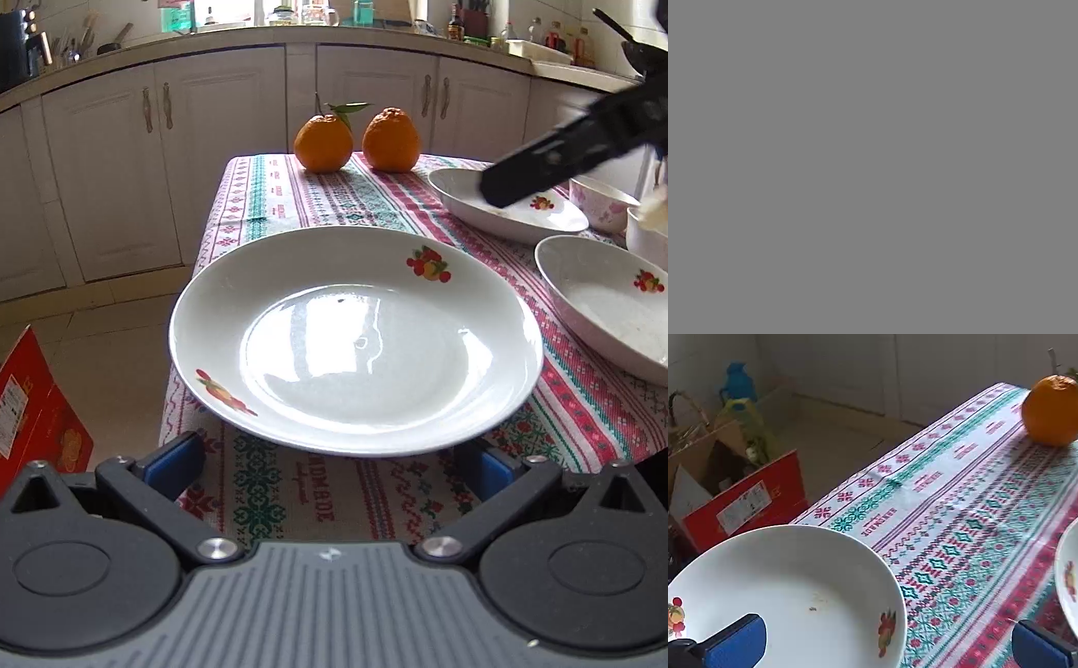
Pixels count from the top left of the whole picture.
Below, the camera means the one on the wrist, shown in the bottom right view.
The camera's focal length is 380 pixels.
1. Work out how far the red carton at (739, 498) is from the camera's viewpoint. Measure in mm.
794
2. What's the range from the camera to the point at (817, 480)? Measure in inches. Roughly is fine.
55
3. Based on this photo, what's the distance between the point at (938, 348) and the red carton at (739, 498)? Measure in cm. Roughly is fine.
79
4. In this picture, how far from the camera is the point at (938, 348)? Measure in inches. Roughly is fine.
46
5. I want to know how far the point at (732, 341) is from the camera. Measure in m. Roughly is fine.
1.63
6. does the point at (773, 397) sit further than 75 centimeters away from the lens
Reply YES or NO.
YES
